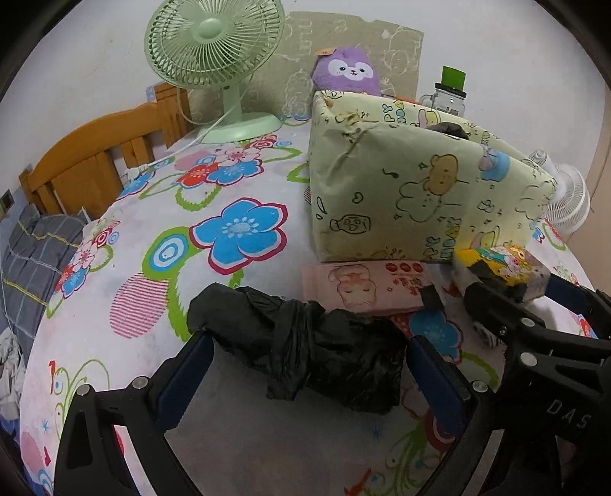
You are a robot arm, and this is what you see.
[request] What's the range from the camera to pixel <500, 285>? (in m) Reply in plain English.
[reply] The camera sees pixel <500, 285> at a depth of 0.109 m.
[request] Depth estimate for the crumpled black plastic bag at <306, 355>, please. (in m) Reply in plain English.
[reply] The crumpled black plastic bag at <306, 355> sits 0.093 m from the camera.
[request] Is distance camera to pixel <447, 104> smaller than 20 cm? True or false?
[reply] false
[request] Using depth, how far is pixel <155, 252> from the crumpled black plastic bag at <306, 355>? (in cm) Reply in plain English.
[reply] The straight-line distance between pixel <155, 252> and the crumpled black plastic bag at <306, 355> is 15.9 cm.
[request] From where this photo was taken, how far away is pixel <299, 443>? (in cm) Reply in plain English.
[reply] The z-distance from the camera to pixel <299, 443> is 8.9 cm.
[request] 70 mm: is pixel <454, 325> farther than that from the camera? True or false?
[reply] true
